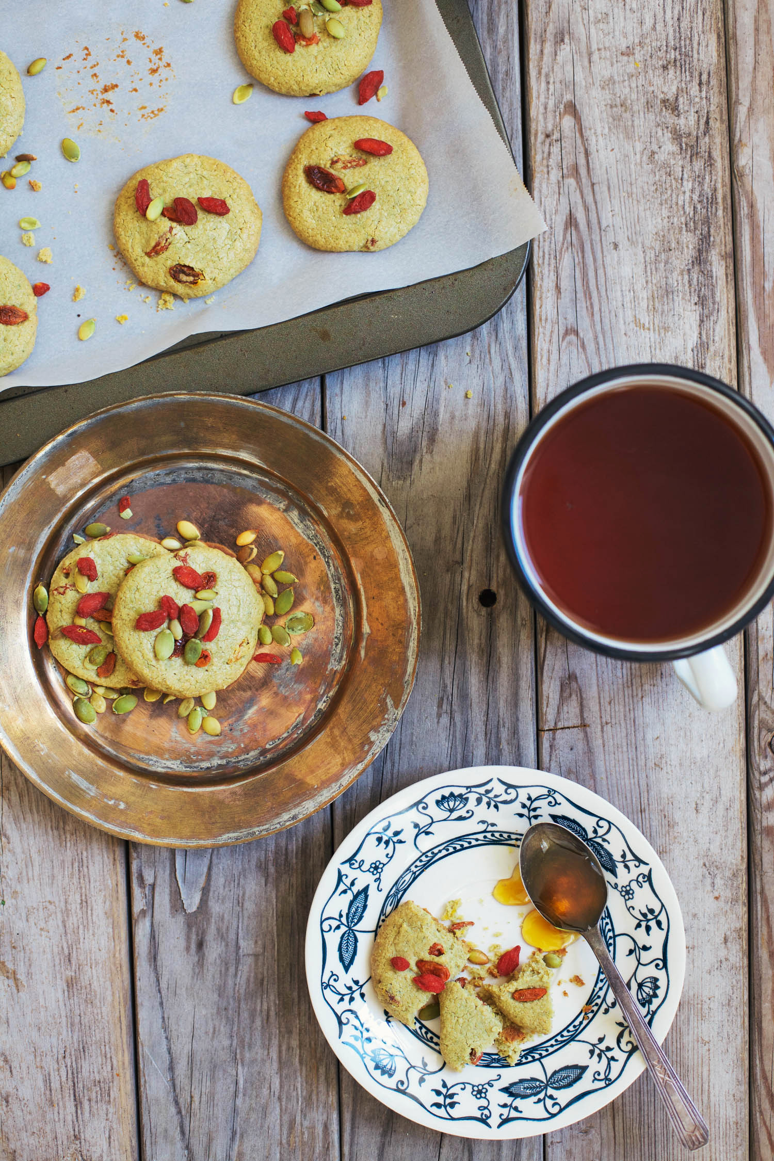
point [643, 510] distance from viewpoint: 33.4 centimetres.
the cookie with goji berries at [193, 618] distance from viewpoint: 39.7 centimetres.
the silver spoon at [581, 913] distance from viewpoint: 40.6 centimetres.
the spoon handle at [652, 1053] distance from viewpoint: 40.3 centimetres.
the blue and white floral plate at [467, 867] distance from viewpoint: 41.7 centimetres.
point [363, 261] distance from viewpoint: 41.0 centimetres.
